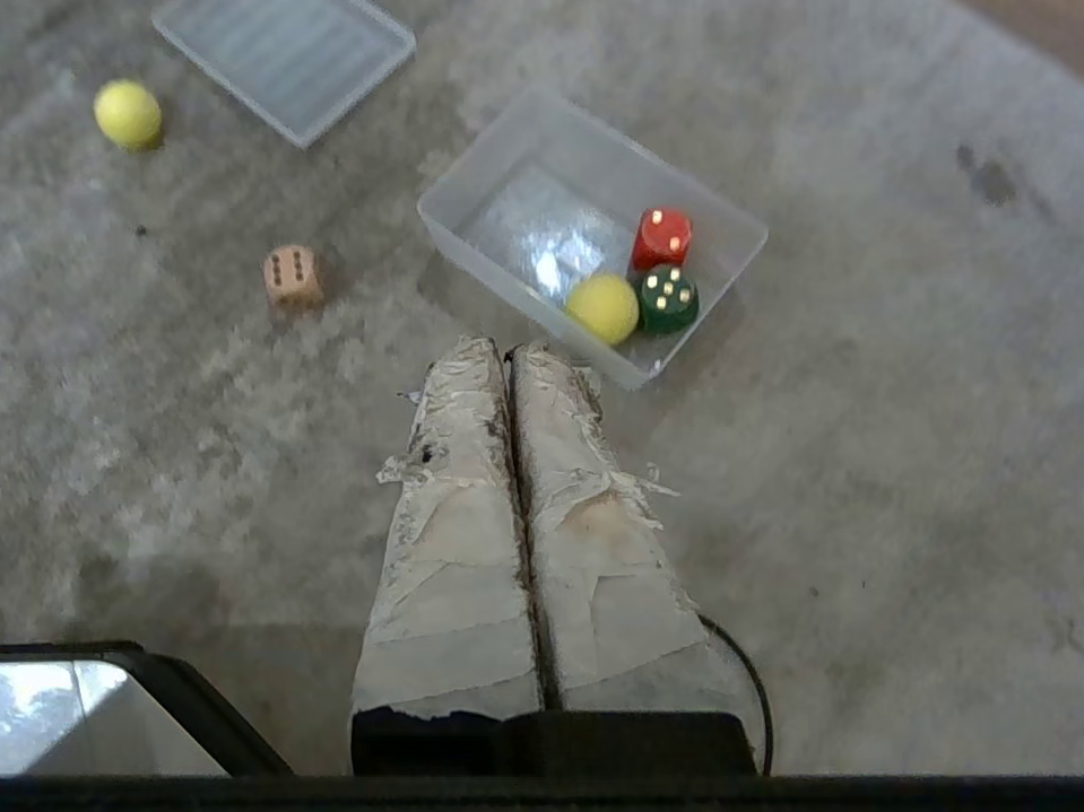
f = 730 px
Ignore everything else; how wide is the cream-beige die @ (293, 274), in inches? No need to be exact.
2 in
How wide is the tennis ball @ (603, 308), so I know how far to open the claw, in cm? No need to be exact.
6 cm
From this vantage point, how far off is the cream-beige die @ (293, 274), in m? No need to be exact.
0.68 m
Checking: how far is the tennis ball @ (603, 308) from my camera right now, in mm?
635 mm
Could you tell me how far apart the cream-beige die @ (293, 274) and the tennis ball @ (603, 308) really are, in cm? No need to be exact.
29 cm
